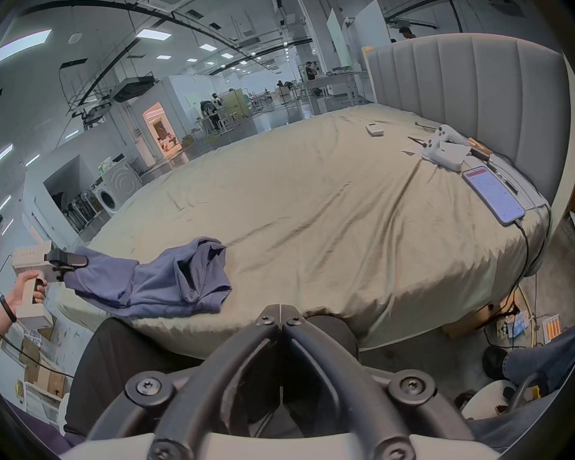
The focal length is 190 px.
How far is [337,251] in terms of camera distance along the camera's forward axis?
27.0 cm

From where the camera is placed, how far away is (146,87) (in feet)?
14.626

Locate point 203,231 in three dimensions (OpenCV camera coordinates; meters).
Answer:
(-0.196, 0.004, 0.419)

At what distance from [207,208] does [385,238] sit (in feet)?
1.463

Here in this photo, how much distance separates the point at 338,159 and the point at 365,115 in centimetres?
50.1

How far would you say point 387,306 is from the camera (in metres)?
0.201

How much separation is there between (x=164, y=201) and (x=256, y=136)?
0.651 meters

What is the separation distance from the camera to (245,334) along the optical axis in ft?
0.256

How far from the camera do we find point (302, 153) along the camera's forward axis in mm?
592

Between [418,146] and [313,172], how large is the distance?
1.056 ft

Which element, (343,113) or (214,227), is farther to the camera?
(343,113)

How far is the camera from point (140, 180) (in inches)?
95.61

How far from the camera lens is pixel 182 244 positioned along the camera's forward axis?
40.7 cm

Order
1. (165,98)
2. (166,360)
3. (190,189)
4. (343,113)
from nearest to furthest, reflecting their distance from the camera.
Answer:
(166,360), (190,189), (343,113), (165,98)

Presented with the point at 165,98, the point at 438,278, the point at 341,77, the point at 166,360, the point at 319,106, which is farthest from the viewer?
the point at 165,98

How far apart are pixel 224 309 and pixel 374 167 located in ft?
1.391

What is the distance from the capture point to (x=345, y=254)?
26.2cm

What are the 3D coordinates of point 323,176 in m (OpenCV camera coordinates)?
(0.087, -0.127, 0.440)

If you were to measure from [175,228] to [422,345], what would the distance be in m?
0.866

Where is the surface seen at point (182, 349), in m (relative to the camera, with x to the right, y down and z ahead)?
(-0.206, 0.239, 0.295)

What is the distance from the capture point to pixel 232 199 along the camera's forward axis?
0.492 meters

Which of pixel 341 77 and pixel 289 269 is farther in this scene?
pixel 341 77

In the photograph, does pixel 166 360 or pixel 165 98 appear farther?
pixel 165 98
